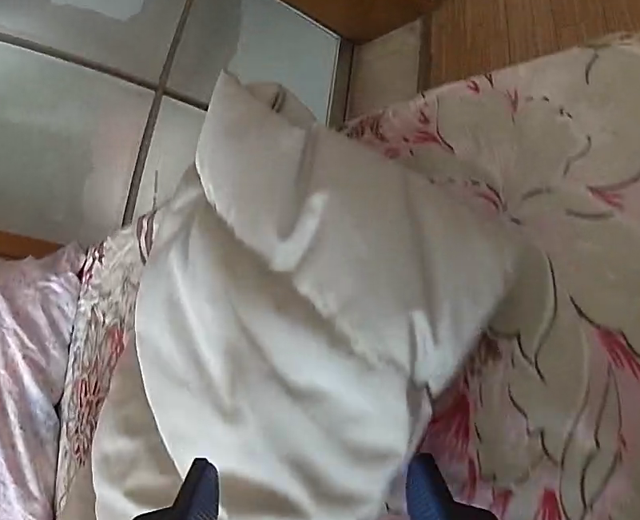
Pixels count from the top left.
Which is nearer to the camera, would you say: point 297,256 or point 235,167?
point 297,256
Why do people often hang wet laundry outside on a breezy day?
Moving air carries moisture away, so the laundry dries faster.
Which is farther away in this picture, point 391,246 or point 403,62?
point 403,62
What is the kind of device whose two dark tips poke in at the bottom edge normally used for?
It is used for gripping and picking up objects.
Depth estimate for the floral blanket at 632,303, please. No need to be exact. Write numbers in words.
three inches
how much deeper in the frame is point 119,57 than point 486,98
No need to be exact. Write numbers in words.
thirty-four inches
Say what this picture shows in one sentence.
It shows a folded, rumpled piece of cream fabric lying on a floral-patterned cloth.
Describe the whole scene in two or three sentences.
A bunched, folded piece of plain cream fabric lies on a larger cloth with a pink, red and beige floral pattern. Pale, shiny panels with dark lines between them are at the upper left, and a brown wooden surface is at the top right. Some light pink, patterned fabric shows at the left edge.
